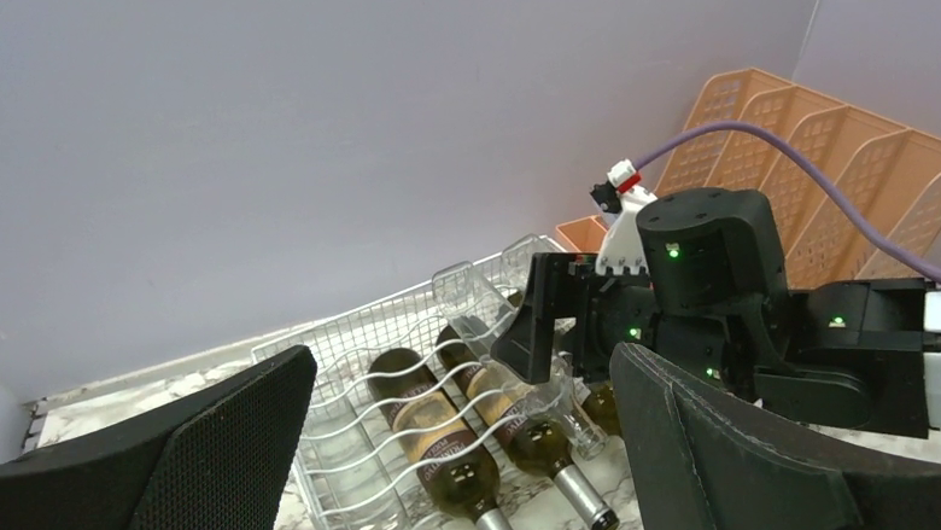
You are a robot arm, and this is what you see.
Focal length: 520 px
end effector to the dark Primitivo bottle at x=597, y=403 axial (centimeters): 18.7
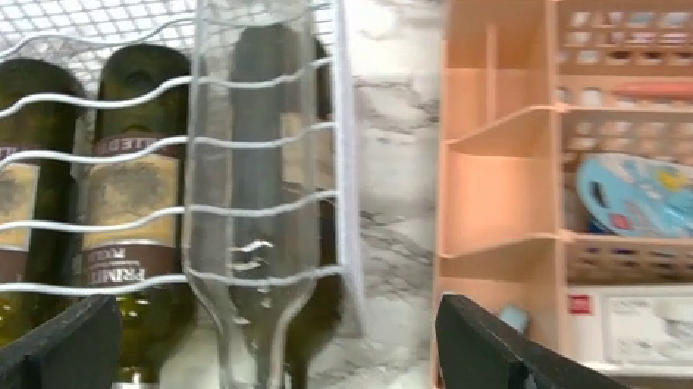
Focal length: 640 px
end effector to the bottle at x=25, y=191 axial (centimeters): 19.9
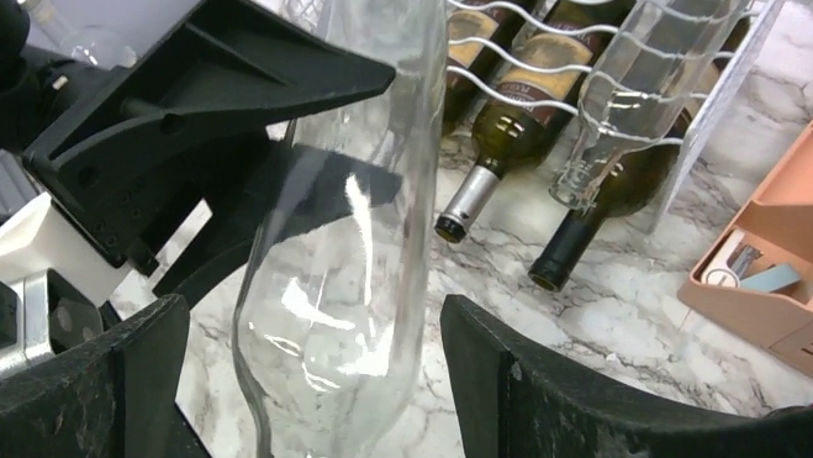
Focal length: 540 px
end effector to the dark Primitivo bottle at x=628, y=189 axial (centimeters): 21.7
